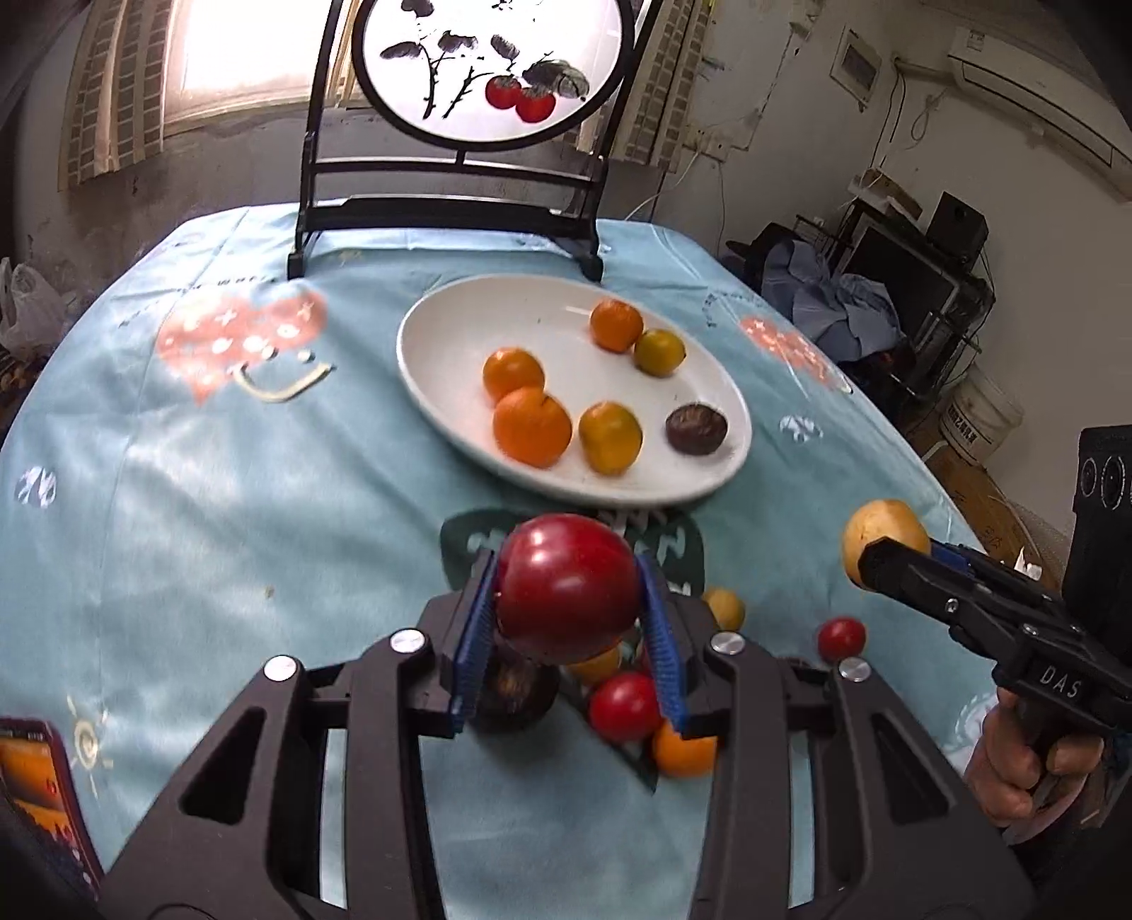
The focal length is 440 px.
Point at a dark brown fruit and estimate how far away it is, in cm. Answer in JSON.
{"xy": [697, 428], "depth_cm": 28.4}
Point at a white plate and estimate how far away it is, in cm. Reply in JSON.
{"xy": [453, 311], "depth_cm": 31.9}
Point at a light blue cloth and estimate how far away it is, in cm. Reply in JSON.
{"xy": [211, 461], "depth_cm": 18.8}
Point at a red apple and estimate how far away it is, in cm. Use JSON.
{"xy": [566, 583], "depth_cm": 9.3}
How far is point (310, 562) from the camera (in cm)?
17.5
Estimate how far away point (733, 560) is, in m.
0.242
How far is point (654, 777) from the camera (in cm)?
14.5
